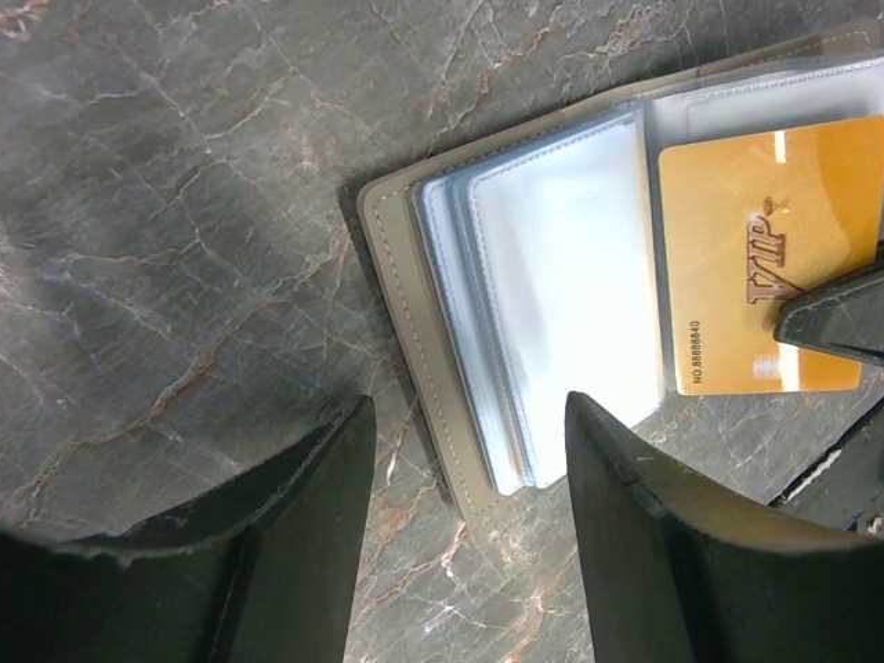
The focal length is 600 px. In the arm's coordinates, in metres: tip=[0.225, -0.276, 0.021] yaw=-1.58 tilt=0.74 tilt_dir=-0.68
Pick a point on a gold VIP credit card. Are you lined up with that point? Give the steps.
Gold VIP credit card: pixel (764, 235)
Where the gripper would land if it went straight down: (449, 394)
Gap right in the picture ≈ 0.085 m
Gap up in the picture ≈ 0.038 m
Picture right, in the arm's axes = (cos(yaw), sin(yaw)) = (cos(-1.58), sin(-1.58)) = (-0.009, -1.000)
Picture up, in the arm's axes = (-sin(yaw), cos(yaw)) = (1.000, -0.009)
Move = gap right × picture right + gap up × picture up = 0.085 × (-0.009, -1.000) + 0.038 × (1.000, -0.009) = (0.037, -0.085) m
Goal = tip + move = (0.225, -0.276) + (0.037, -0.085) = (0.262, -0.361) m
Distance to move = √(0.037² + (-0.085)²) = 0.093 m
Lined up (within 0.02 m)? 0.093 ≥ 0.02, so no
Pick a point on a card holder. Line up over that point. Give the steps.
Card holder: pixel (543, 276)
Where the gripper would land if it went straight down: (449, 394)
Gap right in the picture ≈ 0.022 m
Gap up in the picture ≈ 0.030 m
Picture right, in the arm's axes = (cos(yaw), sin(yaw)) = (cos(-1.58), sin(-1.58)) = (-0.009, -1.000)
Picture up, in the arm's axes = (-sin(yaw), cos(yaw)) = (1.000, -0.009)
Move = gap right × picture right + gap up × picture up = 0.022 × (-0.009, -1.000) + 0.030 × (1.000, -0.009) = (0.030, -0.022) m
Goal = tip + move = (0.225, -0.276) + (0.030, -0.022) = (0.255, -0.298) m
Distance to move = √(0.030² + (-0.022)²) = 0.037 m
Lined up to begin with (within 0.02 m)? 0.037 ≥ 0.02, so no
